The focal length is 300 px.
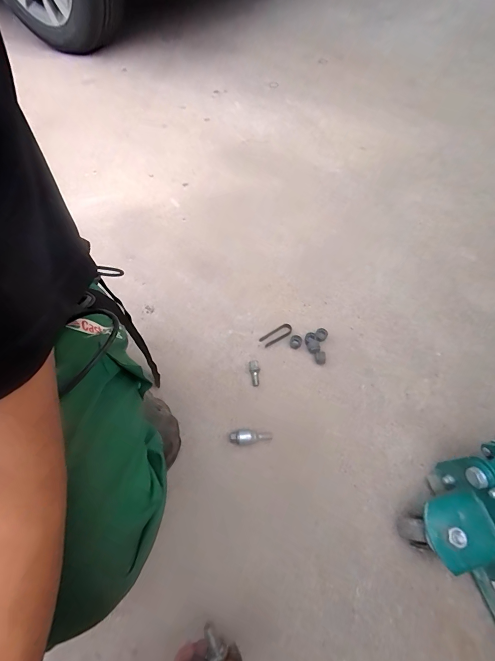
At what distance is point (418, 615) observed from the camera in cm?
44.0

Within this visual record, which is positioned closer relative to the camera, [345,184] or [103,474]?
[103,474]

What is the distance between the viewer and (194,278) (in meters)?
0.76

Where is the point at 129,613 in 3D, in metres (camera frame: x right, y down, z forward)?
(-0.176, 0.422, 0.451)

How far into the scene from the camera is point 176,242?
0.82m

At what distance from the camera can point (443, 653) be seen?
0.42 m

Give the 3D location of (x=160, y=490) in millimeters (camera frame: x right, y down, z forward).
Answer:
(-79, 144, 272)

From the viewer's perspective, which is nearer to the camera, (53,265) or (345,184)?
(53,265)

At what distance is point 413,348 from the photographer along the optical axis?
2.143 feet

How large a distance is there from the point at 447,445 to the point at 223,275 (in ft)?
1.93

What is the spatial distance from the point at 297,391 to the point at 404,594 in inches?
13.47

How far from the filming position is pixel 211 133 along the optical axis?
1.08m

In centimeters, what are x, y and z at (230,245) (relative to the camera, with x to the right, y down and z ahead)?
(-4.6, -22.6, 80.9)

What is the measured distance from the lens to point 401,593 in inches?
17.81

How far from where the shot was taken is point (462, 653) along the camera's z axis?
422mm

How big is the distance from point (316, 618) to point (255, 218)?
867mm

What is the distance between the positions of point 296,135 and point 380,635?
1.42 m

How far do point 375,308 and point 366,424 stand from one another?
274mm

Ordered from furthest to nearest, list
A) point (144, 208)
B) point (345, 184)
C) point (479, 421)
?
1. point (345, 184)
2. point (144, 208)
3. point (479, 421)

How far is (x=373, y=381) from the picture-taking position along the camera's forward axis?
2.037 ft

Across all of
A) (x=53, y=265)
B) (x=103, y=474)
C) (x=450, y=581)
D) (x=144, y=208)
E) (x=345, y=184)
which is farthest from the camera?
(x=345, y=184)

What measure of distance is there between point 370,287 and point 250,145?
2.214ft
